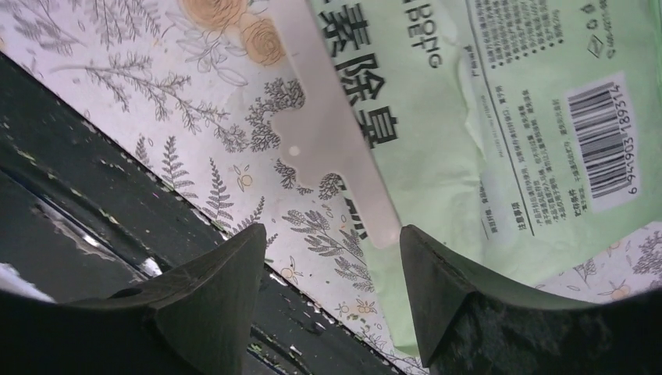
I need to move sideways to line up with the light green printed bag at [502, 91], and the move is 9.4 centimeters right.
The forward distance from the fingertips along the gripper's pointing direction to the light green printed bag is 8.0 centimeters.
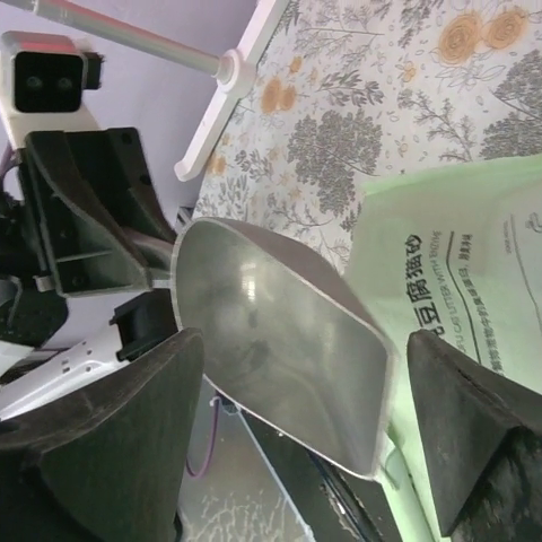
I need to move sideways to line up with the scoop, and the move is 0.3 centimeters left.
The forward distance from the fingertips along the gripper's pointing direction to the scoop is 3.0 centimeters.
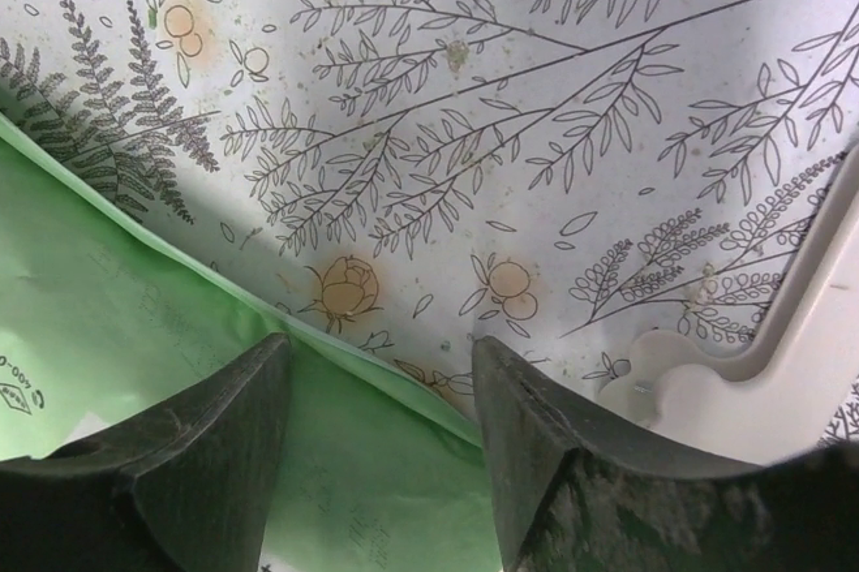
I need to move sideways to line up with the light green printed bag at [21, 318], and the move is 8.7 centimeters left.
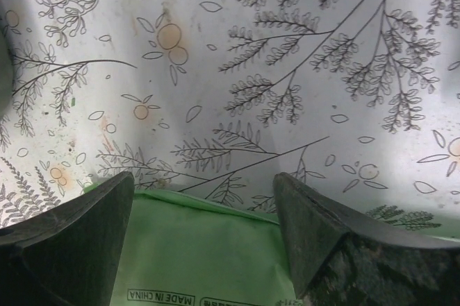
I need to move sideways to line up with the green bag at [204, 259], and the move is 0.1 centimeters right.
